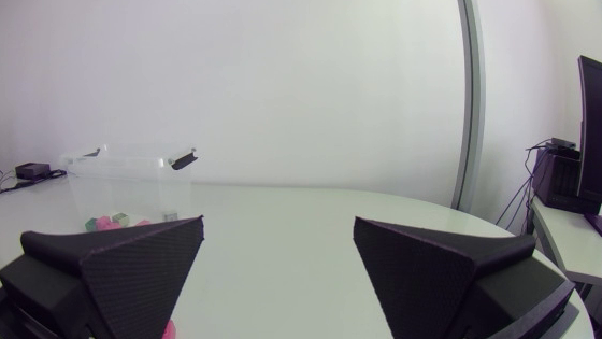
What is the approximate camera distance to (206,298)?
28.9 cm

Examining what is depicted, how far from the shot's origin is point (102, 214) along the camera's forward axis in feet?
1.184

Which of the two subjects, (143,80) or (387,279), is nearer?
(387,279)

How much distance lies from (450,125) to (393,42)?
0.382 metres

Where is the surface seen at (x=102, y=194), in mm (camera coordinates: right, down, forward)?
(-366, 50, 343)

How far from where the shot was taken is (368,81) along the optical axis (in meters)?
0.757

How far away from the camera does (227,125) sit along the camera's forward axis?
76.0 cm

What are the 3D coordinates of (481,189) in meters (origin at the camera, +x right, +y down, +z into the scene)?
(0.809, 0.098, 0.877)

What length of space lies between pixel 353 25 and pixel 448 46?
0.406 meters

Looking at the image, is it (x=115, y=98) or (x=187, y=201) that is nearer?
(x=187, y=201)

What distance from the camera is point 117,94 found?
2.277 feet

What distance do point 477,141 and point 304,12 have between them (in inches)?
26.23

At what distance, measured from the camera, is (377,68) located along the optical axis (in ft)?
2.456

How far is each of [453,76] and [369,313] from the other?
35.00 inches

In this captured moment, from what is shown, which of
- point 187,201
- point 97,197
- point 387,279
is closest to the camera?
point 387,279

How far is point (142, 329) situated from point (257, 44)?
31.43 inches

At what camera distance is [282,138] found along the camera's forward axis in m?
0.783

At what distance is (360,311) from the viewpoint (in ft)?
0.929

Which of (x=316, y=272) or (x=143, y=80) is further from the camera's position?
(x=143, y=80)

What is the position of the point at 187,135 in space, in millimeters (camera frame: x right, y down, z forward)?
(-380, -115, 755)

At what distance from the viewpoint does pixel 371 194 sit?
762 millimetres

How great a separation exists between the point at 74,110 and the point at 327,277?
1.129 m

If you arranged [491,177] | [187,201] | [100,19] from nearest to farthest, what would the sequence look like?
[187,201] < [100,19] < [491,177]
